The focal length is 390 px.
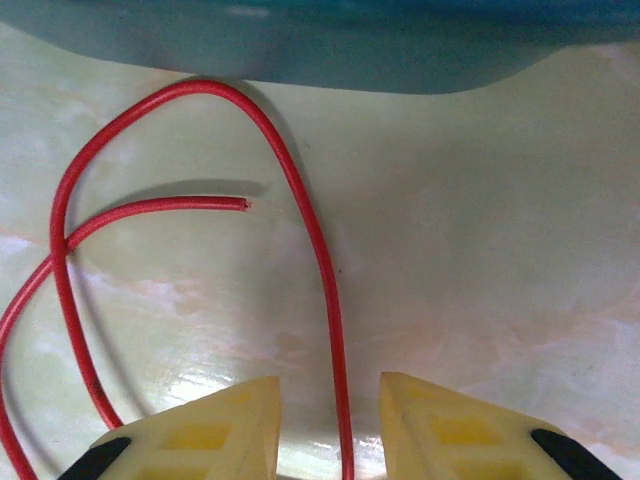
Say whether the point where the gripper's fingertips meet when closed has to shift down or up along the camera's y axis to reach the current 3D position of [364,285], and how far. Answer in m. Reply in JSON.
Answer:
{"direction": "up", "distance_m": 0.025}

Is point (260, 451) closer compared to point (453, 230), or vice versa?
point (260, 451)

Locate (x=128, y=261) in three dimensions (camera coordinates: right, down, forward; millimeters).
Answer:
(-52, 6, 103)

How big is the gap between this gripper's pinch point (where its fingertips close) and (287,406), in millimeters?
17

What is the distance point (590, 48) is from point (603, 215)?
3.9 centimetres

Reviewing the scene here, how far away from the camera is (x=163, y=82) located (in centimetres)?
9.8

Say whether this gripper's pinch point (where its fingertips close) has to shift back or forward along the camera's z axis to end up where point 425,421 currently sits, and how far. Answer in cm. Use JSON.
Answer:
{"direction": "back", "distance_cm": 2.5}

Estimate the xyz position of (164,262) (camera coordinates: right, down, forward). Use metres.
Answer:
(-0.042, 0.006, 0.102)

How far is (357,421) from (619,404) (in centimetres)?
6.6

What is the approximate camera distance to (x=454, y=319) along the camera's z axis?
98mm

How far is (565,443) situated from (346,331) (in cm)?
5.2

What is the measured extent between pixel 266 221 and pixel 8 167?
7.1cm

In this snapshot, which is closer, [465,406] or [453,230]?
[465,406]

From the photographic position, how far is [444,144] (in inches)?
3.72

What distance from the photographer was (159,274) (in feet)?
0.337

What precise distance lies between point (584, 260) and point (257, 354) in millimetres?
86

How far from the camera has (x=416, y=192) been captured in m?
0.096

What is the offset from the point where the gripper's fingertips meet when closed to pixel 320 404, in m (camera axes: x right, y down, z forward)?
(-0.002, 0.007, 0.010)

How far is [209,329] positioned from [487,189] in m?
0.079

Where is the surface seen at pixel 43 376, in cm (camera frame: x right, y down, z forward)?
(-7.8, 3.8, 10.8)

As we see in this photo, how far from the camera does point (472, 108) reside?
0.093 m

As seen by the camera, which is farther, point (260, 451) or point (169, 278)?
point (169, 278)

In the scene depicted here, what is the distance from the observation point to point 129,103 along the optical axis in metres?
0.099

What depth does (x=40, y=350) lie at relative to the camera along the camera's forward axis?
0.107m

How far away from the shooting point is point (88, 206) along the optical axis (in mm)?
102
